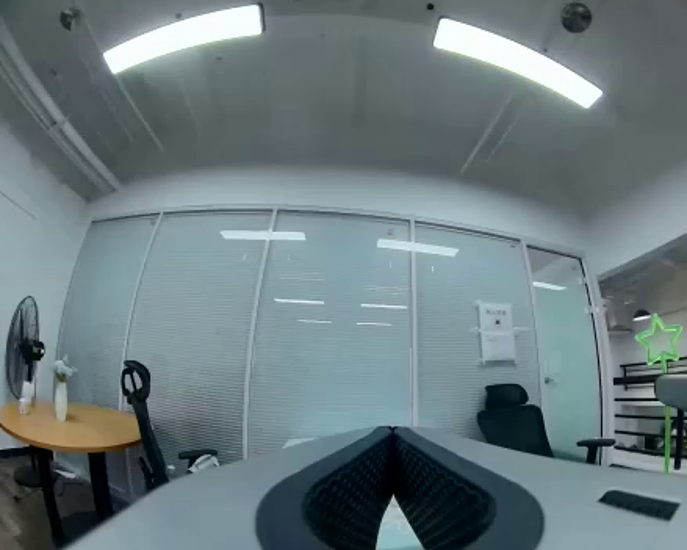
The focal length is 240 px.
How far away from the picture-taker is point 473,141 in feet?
7.724

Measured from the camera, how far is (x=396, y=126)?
2.411m

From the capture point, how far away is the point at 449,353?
5.054 ft

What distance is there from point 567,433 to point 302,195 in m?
3.256

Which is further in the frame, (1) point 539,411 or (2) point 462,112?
(2) point 462,112

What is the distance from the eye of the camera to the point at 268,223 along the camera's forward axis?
1981 millimetres

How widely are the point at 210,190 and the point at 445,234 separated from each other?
2154 millimetres

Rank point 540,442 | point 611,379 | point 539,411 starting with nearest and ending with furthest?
point 540,442 → point 539,411 → point 611,379

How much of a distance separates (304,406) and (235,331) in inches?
28.09

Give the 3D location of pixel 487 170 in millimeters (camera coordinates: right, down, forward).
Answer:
(1529, -1232, 2251)

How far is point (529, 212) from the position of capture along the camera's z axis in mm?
2073

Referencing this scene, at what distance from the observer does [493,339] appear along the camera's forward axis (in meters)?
1.564

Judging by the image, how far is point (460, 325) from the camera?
1622 mm

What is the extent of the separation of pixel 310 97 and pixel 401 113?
3.089 ft

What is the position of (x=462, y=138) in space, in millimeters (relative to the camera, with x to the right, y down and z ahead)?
(1284, -1635, 2371)

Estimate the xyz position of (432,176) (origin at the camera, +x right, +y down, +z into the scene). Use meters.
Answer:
(0.839, -1.003, 2.180)

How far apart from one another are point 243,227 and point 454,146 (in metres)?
2.312

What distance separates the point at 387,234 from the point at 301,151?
4.012 feet

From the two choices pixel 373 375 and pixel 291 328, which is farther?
pixel 291 328

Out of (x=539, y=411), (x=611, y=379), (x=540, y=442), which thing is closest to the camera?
(x=540, y=442)

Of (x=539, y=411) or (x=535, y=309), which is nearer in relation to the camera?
(x=539, y=411)

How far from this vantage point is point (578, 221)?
6.795ft

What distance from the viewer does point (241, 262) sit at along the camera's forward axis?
1852mm
